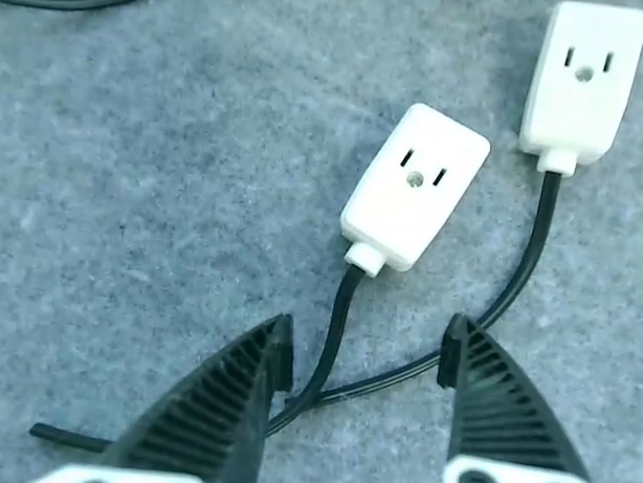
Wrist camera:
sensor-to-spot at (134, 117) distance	7.0 in.
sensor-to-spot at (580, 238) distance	6.4 in.
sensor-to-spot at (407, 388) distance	6.0 in.
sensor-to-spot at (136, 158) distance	6.8 in.
